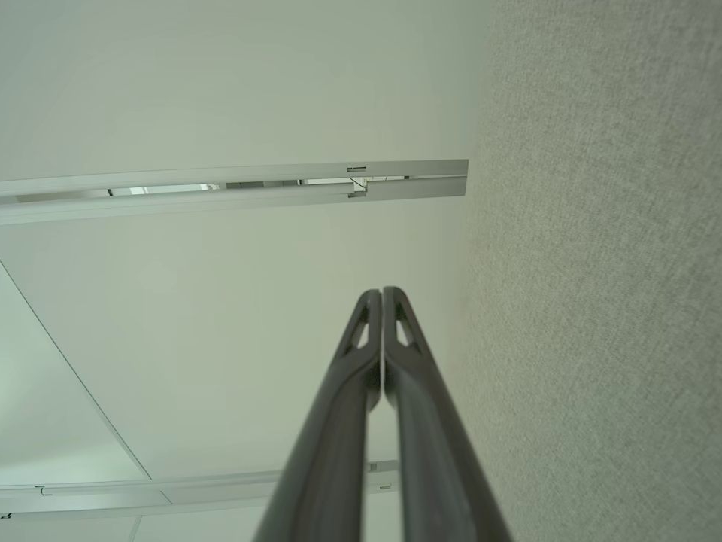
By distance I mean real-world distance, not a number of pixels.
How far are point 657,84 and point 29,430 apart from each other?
5.128ft

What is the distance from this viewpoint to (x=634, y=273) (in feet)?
0.532

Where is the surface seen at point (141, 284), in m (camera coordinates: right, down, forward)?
(-0.494, 0.029, 0.838)

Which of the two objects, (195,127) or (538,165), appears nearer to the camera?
(538,165)

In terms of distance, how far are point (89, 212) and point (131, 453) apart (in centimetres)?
84.7

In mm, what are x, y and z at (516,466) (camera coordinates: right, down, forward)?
(124, 156, 295)

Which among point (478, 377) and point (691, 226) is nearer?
point (691, 226)

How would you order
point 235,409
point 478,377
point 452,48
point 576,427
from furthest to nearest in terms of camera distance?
point 235,409, point 452,48, point 478,377, point 576,427

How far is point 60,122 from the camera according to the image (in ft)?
2.138

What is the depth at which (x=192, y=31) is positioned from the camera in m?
0.584

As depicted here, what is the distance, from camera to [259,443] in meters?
1.184

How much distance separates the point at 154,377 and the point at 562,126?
1.098m

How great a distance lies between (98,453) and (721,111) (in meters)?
1.549

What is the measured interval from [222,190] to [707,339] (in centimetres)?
73.5

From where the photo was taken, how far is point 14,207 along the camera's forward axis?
0.726 meters

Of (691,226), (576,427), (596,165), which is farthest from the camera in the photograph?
(576,427)

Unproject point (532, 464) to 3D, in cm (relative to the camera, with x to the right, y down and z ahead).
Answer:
(12.5, 14.1, 26.8)

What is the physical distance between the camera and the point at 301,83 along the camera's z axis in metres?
0.628

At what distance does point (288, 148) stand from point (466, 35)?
35.5cm

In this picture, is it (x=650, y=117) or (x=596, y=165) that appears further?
(x=596, y=165)

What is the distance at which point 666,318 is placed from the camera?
14.7 cm

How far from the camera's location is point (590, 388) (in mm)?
198

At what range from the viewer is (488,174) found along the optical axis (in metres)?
0.335
